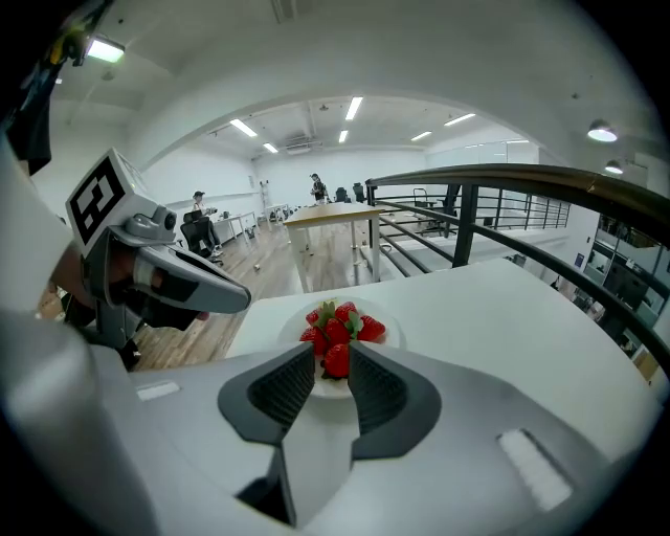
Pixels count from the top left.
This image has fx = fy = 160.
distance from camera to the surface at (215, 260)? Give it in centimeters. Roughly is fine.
The camera is 272 centimeters from the surface at (215, 260).
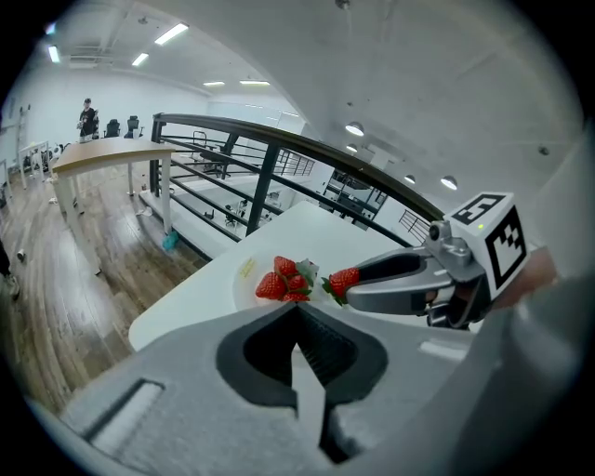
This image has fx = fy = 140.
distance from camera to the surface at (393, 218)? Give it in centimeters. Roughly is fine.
The camera is 698 centimeters from the surface at (393, 218).
